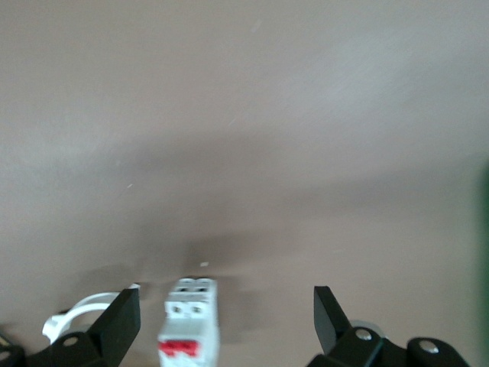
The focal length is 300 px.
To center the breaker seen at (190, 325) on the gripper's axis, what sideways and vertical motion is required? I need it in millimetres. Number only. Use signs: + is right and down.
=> -37, 73
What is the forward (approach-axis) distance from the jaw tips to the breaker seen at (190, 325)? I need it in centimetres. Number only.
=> 8
